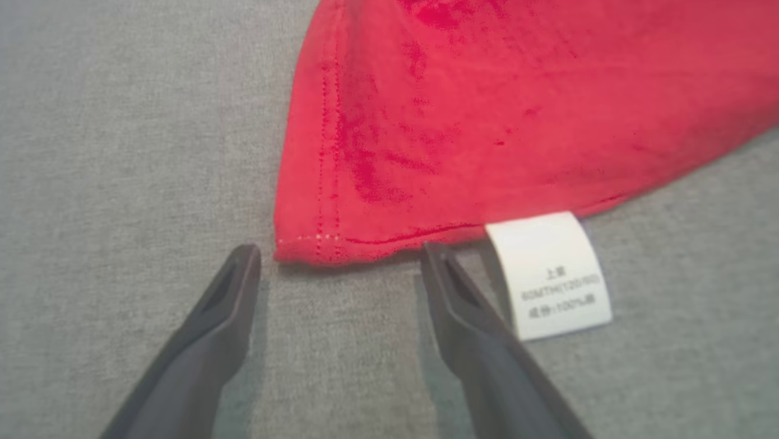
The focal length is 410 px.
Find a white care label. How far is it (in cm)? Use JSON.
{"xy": [554, 278], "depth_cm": 10.5}
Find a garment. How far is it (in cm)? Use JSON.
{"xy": [554, 52], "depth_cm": 13.6}
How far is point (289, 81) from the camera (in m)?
0.156
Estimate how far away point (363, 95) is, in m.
0.125
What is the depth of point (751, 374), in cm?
10.0
